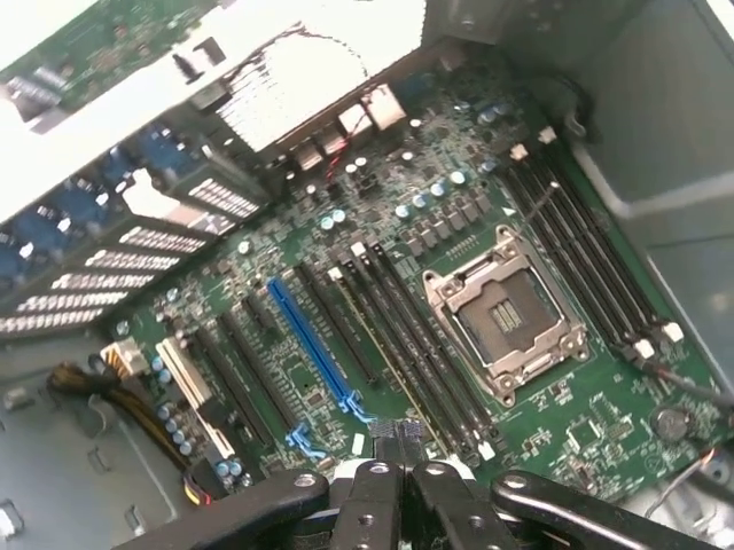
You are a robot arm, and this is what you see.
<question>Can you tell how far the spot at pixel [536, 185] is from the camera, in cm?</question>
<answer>approximately 29.1 centimetres</answer>
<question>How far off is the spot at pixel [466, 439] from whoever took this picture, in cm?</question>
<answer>approximately 29.2 centimetres</answer>
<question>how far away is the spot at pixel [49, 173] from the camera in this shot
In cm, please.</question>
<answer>approximately 15.4 centimetres</answer>
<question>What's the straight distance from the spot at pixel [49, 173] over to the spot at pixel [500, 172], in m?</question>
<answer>approximately 0.239 metres</answer>
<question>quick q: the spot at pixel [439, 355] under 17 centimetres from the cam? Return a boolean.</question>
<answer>false</answer>
